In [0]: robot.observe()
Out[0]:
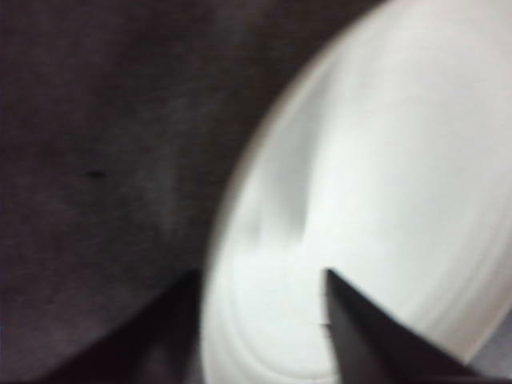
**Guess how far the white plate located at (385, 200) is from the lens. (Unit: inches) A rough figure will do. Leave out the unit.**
6

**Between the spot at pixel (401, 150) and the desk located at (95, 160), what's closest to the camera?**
desk located at (95, 160)

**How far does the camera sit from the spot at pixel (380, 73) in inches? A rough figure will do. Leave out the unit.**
5

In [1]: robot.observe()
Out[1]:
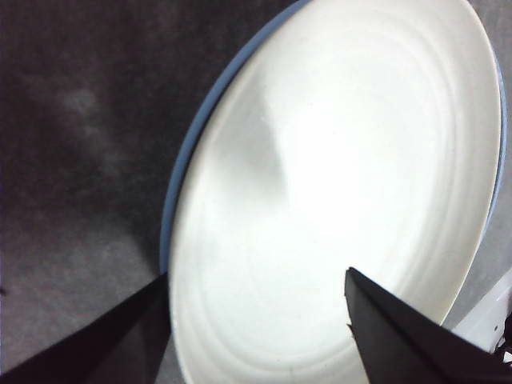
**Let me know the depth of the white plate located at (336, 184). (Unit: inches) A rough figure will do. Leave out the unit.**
7

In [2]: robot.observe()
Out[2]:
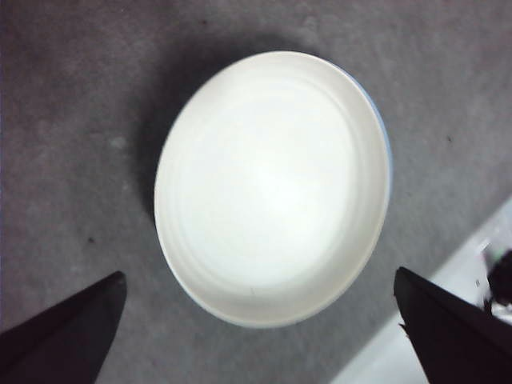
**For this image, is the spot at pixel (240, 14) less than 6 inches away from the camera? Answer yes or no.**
No.

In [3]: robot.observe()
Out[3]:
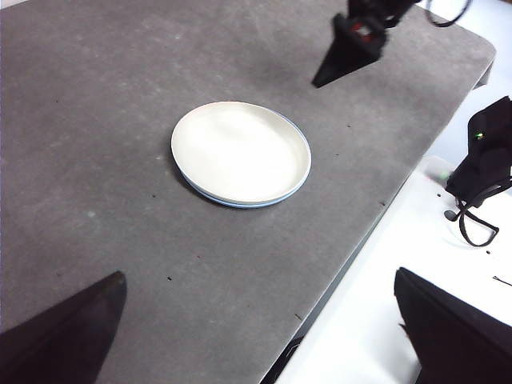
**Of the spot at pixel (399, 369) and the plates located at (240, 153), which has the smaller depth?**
spot at pixel (399, 369)

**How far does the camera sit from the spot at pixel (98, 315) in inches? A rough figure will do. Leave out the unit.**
4

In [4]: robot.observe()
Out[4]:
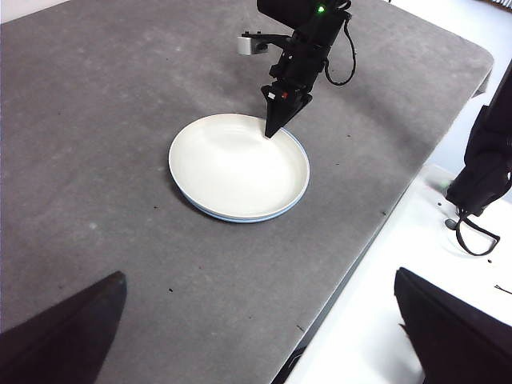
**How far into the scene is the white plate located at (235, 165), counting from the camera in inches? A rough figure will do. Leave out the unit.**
22

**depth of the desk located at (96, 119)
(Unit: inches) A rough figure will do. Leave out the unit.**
23

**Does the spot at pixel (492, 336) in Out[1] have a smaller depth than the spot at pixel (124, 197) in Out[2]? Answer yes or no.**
No.

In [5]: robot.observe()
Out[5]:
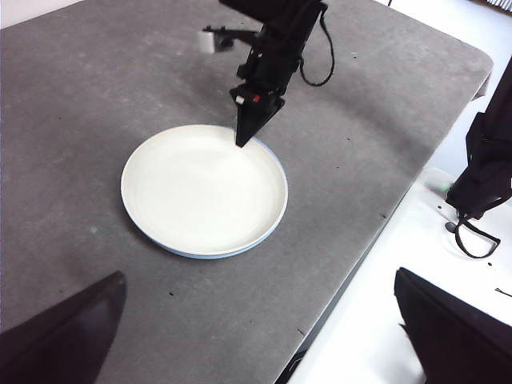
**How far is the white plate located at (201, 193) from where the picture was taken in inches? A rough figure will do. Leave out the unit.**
20

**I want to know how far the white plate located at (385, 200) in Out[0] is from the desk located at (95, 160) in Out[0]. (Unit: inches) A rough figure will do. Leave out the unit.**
4

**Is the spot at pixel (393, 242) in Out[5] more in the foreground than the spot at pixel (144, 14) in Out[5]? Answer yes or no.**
Yes.

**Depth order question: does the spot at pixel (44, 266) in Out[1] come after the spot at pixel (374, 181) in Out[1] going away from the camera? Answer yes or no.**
No.

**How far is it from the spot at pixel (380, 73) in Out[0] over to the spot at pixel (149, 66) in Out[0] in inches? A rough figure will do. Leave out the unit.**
3

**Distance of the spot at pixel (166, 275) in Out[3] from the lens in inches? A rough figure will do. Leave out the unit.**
17

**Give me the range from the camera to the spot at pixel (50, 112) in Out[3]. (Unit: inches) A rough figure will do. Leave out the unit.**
22

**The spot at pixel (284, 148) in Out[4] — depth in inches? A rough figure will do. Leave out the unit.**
22

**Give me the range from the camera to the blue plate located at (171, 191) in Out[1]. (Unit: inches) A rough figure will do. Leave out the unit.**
6

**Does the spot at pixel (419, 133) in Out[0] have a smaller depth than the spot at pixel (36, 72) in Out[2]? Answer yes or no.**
Yes.

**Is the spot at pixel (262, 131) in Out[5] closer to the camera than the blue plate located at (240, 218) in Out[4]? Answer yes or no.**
No.

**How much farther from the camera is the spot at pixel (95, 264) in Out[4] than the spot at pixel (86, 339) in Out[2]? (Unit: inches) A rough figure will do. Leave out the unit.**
13

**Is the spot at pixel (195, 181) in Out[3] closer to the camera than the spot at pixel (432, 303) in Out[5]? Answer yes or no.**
No.

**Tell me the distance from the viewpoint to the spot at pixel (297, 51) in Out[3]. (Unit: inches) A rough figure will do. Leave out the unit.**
29

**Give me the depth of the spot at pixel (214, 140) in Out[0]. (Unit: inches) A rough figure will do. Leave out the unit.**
4

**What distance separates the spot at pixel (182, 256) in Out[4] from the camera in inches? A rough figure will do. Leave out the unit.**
18

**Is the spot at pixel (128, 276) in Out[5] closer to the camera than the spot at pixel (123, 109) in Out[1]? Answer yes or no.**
No.

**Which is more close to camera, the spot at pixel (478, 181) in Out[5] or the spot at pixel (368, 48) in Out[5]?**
spot at pixel (478, 181) in Out[5]

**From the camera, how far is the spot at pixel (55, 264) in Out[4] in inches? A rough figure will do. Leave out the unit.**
17

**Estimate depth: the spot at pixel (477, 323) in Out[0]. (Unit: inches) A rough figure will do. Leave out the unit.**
10

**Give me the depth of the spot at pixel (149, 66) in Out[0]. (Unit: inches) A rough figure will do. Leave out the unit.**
4

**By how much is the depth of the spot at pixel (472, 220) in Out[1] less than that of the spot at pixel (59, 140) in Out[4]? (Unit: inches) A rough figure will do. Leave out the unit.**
13

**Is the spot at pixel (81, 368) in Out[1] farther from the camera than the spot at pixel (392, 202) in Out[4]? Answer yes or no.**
No.

